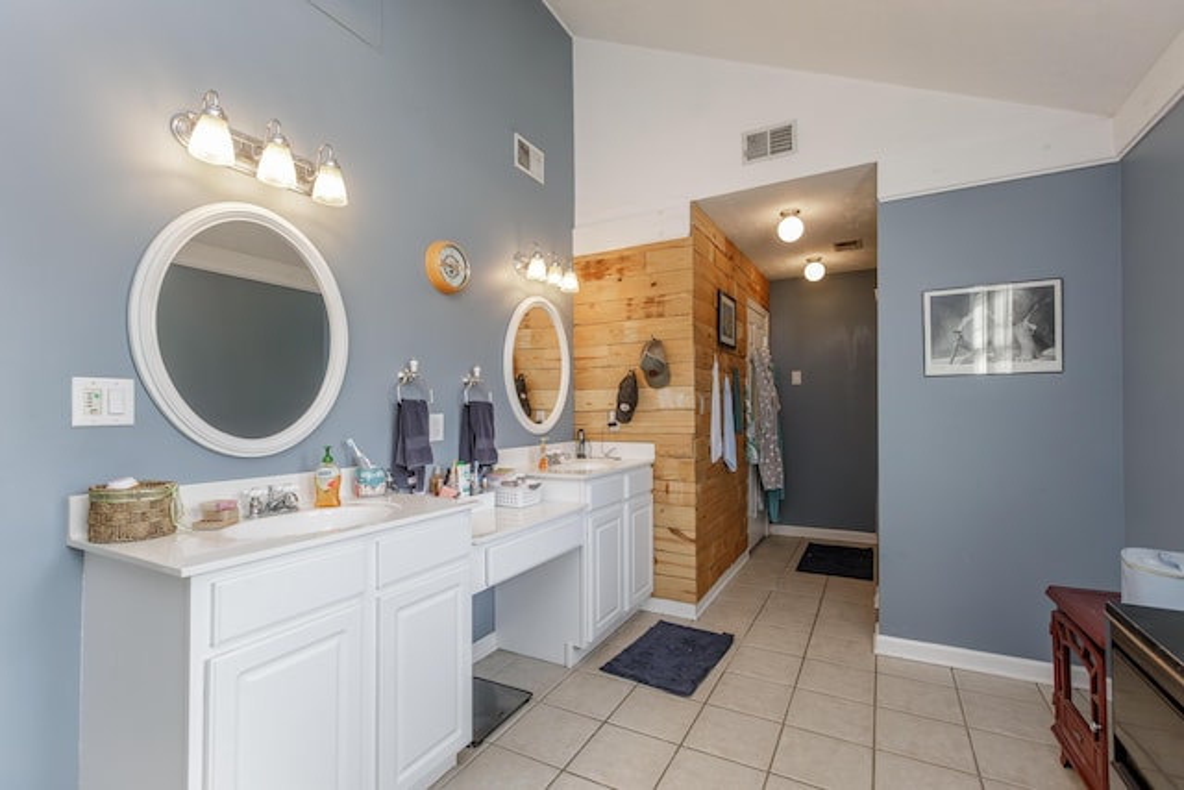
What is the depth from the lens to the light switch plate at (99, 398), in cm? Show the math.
Opposite edges: (71, 401), (135, 401)
Real size across the line of sight ~ 17.3 cm
Size in pixels = 135 - 71 = 64 px
Focal length ~ 520 px
Depth = focal length * real size / size in pixels = 520 * 17.3 / 64 = 140.6 cm
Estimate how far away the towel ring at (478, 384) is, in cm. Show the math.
Opposite edges: (478, 364), (478, 400)
Real size across the line of sight ~ 18.0 cm
Size in pixels = 400 - 364 = 36 px
Depth = focal length * real size / size in pixels = 520 * 18.0 / 36 = 260.0 cm
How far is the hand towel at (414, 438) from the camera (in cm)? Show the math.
Opposite edges: (417, 398), (409, 490)
Real size across the line of sight ~ 38.8 cm
Size in pixels = sqrt((417 - 409)**2 + (490 - 398)**2) = 92 px
Depth = focal length * real size / size in pixels = 520 * 38.8 / 92 = 219.3 cm
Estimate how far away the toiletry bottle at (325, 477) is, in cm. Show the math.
Opposite edges: (328, 445), (327, 508)
Real size across the line of sight ~ 22.0 cm
Size in pixels = sqrt((328 - 327)**2 + (508 - 445)**2) = 63 px
Depth = focal length * real size / size in pixels = 520 * 22.0 / 63 = 181.6 cm
